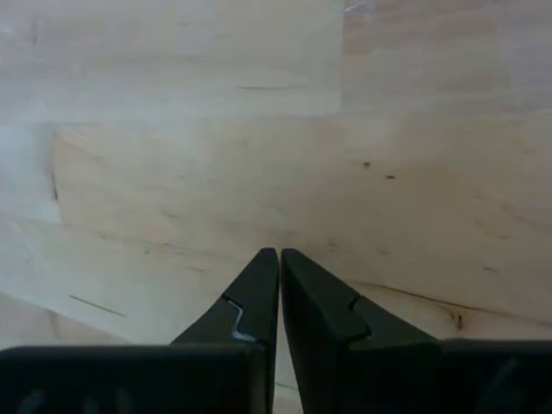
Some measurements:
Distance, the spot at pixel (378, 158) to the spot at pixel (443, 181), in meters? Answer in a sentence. The real-world distance between the spot at pixel (378, 158) and the spot at pixel (443, 181) is approximately 0.016 meters.
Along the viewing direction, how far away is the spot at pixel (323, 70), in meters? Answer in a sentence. Measured from the camera, the spot at pixel (323, 70) is 0.095 meters away.
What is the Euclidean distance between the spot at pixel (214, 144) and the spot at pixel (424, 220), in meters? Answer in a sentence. The estimated distance from the spot at pixel (424, 220) to the spot at pixel (214, 144) is 0.063 meters.
